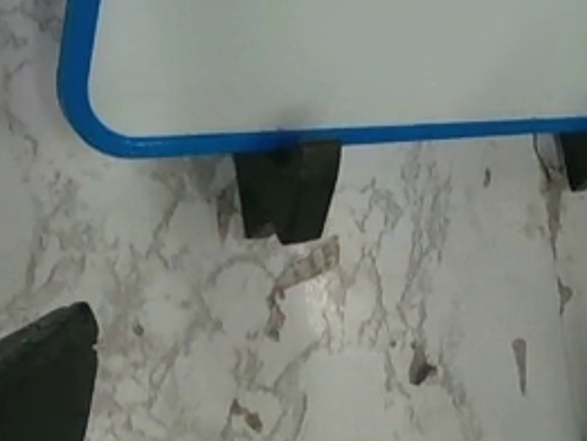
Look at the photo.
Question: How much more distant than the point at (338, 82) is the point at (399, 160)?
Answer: 0.059 meters

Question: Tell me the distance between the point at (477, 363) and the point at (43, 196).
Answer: 0.164 meters

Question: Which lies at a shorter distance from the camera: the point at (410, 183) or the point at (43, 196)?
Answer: the point at (43, 196)

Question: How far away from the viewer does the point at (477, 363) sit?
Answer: 0.312 meters

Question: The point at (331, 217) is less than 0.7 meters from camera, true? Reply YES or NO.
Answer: YES

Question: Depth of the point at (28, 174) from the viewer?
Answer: 0.228 meters

